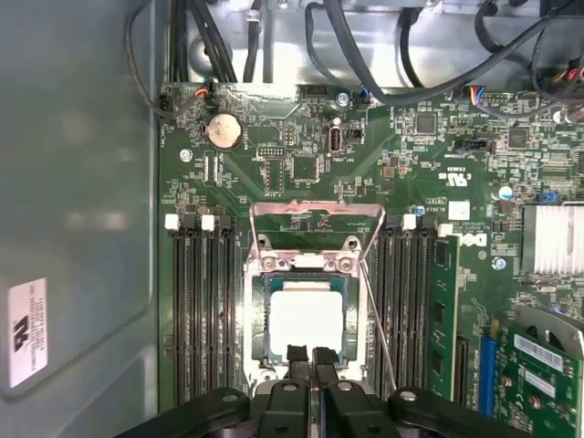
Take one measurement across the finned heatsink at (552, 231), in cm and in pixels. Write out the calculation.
Real size ≈ 4.2 cm
Endpoints: (552, 205), (552, 274)
Size in pixels = 274 − 205 = 69 px
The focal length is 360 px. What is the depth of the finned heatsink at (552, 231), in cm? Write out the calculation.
Distance = focal length × real size / size in pixels = 360 × 4.2 / 69 = 21.9 cm
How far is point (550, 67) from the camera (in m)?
0.232
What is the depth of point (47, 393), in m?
0.123
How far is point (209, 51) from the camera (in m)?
0.229
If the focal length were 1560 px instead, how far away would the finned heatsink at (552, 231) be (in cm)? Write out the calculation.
Distance = focal length × real size / size in pixels = 1560 × 4.2 / 69 = 95.0 cm
